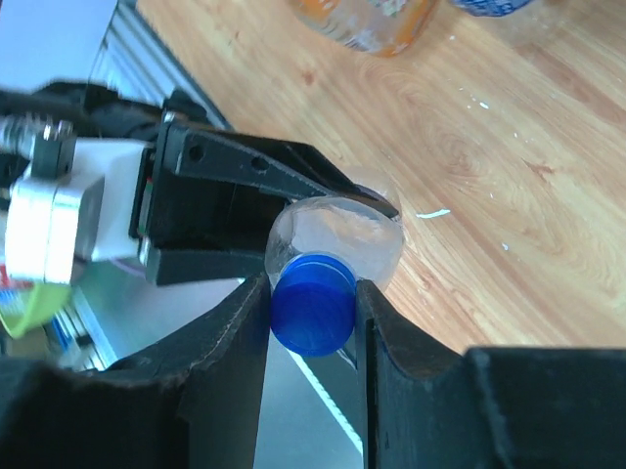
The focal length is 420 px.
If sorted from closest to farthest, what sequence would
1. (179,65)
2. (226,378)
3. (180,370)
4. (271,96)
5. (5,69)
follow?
(180,370)
(226,378)
(271,96)
(179,65)
(5,69)

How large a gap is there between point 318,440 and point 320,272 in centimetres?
42.9

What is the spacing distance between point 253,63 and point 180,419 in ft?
1.676

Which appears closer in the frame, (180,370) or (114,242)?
(180,370)

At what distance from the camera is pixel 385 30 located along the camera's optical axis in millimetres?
351

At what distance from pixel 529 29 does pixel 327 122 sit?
209 mm

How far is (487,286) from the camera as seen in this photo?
37.1 cm

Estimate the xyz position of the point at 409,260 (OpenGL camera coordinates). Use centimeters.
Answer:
(9.6, -2.6, -41.4)

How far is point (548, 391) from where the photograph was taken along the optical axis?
30 millimetres

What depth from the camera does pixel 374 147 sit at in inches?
16.79

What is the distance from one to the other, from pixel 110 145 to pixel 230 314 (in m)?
0.134

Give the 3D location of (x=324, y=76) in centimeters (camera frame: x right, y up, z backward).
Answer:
(1.3, 17.2, -45.5)

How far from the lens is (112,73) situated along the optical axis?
0.689 m

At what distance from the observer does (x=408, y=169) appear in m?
0.407

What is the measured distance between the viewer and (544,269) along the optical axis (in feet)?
1.125

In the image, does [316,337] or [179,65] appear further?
[179,65]

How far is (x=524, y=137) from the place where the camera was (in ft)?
1.127

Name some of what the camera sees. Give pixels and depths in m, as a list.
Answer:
- blue cap (313,310): 0.133 m
